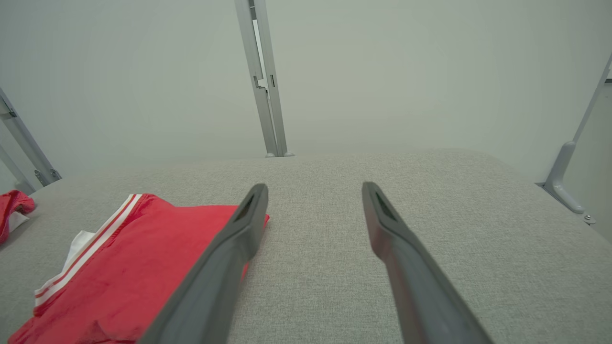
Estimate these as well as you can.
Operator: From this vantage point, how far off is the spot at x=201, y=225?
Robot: approx. 30.1 cm
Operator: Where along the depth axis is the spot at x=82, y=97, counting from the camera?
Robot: approx. 80.3 cm
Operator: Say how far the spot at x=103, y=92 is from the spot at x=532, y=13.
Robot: approx. 131.2 cm
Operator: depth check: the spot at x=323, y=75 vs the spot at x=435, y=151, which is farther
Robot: the spot at x=323, y=75
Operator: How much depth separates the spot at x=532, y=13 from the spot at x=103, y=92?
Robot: approx. 20.3 cm
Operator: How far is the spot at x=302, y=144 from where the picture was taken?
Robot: approx. 83.4 cm
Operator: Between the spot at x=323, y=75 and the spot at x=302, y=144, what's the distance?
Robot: approx. 23.9 cm
